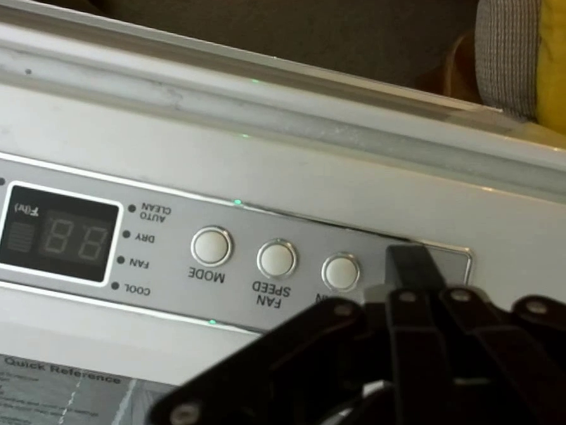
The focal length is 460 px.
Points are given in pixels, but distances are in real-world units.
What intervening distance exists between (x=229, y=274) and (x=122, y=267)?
0.041 meters

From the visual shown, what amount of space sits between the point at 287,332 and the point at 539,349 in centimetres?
5.5

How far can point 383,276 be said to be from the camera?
0.185 metres

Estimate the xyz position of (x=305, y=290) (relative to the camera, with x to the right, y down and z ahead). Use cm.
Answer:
(0.9, 3.2, 18.7)

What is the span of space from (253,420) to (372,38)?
3.205 ft

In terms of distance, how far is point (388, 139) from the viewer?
18.9cm

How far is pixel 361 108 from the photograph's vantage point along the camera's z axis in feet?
0.610

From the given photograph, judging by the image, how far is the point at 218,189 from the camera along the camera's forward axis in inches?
7.31

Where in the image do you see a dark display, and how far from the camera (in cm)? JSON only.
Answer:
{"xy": [57, 233], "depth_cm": 18.8}

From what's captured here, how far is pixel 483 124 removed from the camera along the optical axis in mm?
205

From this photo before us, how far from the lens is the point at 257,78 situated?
195mm

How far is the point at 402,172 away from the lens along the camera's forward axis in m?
0.179

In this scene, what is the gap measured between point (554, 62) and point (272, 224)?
0.390m

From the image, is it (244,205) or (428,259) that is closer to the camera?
(428,259)

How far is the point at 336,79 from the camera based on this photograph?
302mm

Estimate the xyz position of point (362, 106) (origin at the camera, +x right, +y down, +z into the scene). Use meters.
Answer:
(0.032, -0.043, 0.186)

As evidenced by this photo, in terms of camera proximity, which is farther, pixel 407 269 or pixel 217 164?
pixel 217 164

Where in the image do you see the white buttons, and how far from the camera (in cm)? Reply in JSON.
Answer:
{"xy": [276, 259], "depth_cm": 18.6}

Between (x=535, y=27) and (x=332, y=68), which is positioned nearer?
(x=535, y=27)
